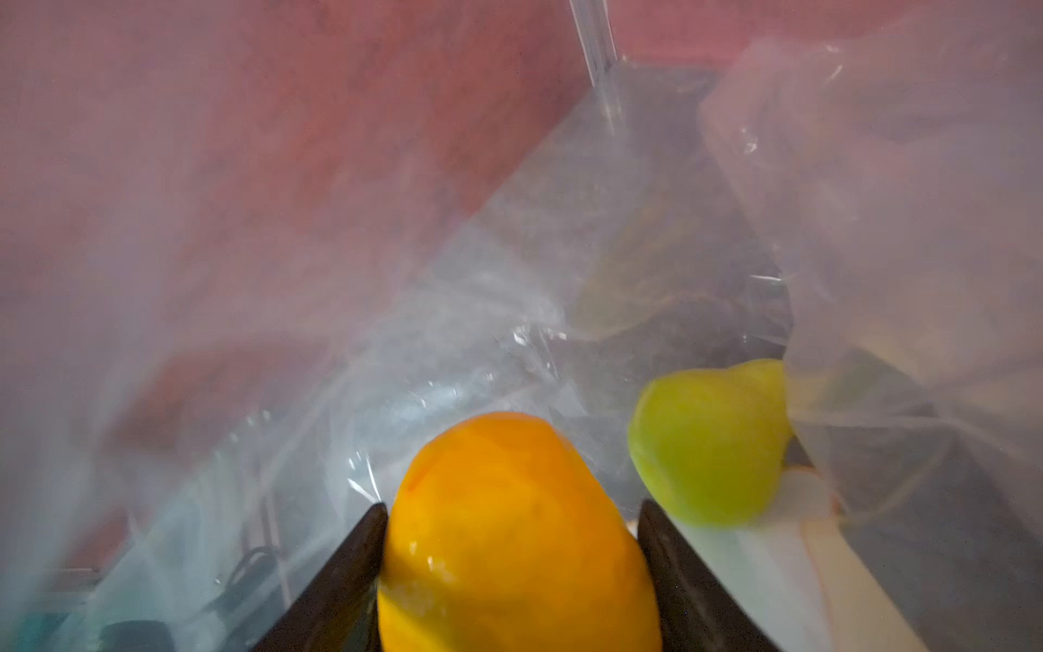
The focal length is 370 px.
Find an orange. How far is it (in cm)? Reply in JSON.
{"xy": [516, 566], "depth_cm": 6.8}
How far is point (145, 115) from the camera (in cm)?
33.9
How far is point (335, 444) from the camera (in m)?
0.419
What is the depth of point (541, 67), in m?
0.546
